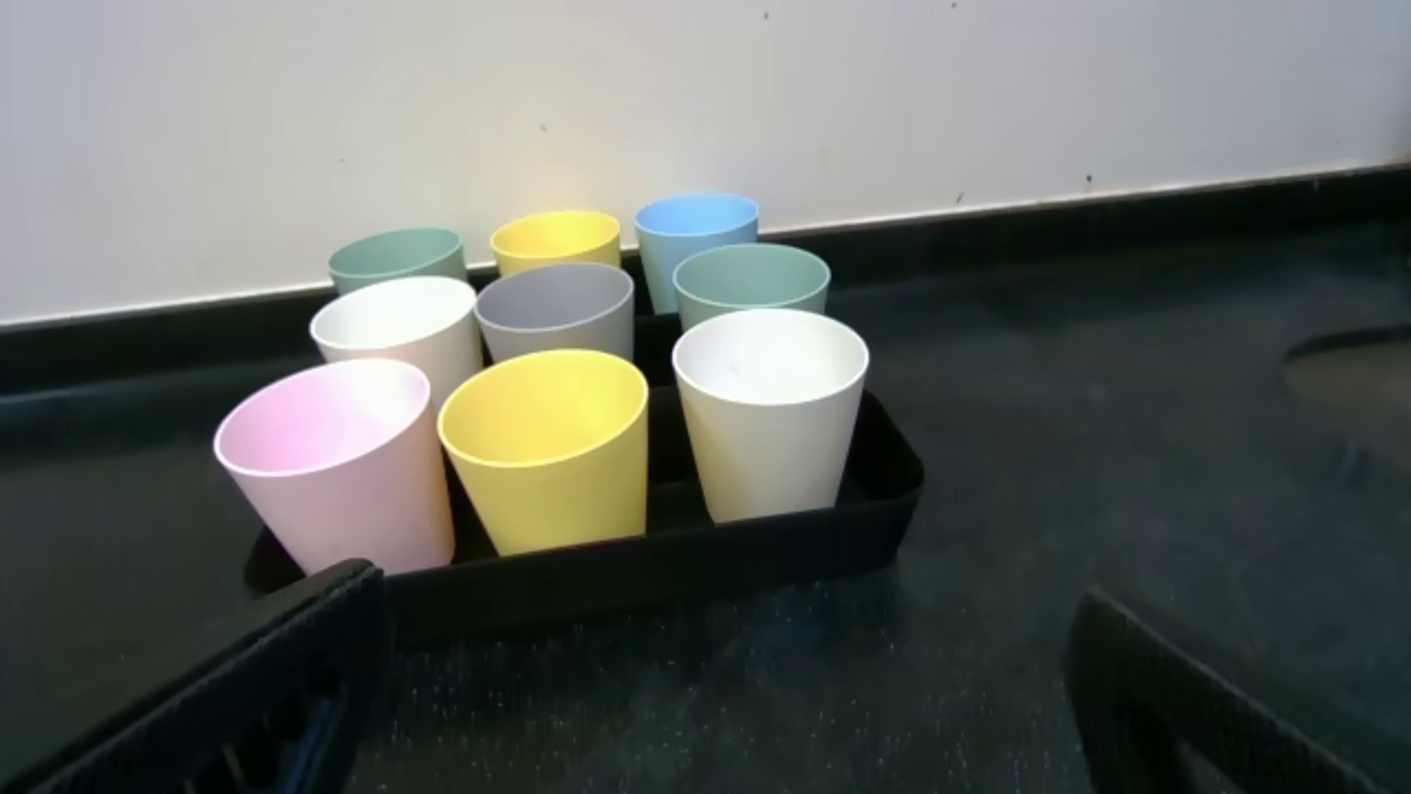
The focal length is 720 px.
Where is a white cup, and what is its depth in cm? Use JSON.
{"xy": [770, 415], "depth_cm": 25.0}
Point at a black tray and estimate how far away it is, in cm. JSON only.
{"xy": [664, 561], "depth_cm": 26.6}
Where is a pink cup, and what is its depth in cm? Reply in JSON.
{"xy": [338, 468], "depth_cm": 23.2}
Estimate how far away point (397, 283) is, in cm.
35.6
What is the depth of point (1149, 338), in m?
0.450
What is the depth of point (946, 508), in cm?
32.5
